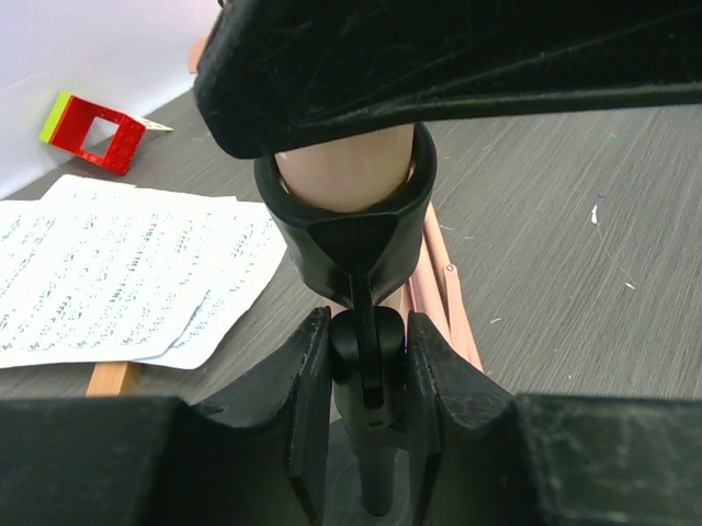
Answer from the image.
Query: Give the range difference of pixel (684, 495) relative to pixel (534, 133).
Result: -516 millimeters.
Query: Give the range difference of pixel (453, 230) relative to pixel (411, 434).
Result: 343 millimeters.
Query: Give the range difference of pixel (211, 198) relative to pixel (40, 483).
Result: 481 millimeters.
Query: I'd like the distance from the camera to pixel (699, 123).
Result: 535 millimeters.
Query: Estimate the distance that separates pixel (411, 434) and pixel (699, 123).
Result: 616 millimeters.
